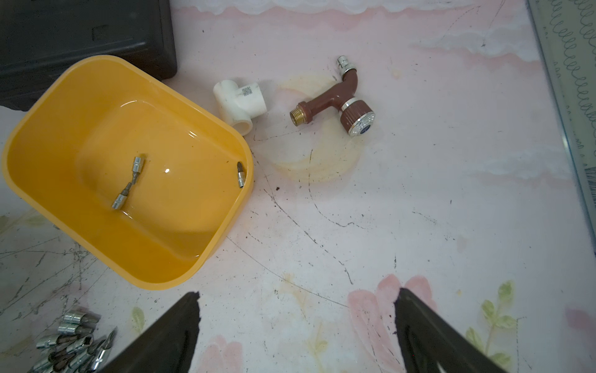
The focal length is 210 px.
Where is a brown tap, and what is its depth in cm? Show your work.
Location: (357, 118)
Endpoints: (322, 93), (365, 131)
Apparent span = sqrt((365 - 322)^2 + (131 - 93)^2) = 57 px
Real span: about 7.3 cm
Distance from the camera = focal length * real span / apparent span = 210 * 7.3 / 57 = 26.9 cm
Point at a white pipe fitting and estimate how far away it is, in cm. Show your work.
Location: (241, 103)
Endpoints: (220, 112), (263, 99)
Apparent span = sqrt((263 - 220)^2 + (112 - 99)^2) = 45 px
Real span: about 5.6 cm
Distance from the camera = focal length * real span / apparent span = 210 * 5.6 / 45 = 26.1 cm
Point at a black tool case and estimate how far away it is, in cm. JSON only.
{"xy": [52, 33], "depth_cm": 24.3}
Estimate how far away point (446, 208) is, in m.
0.267
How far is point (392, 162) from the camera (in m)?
0.279
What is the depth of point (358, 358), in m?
0.234
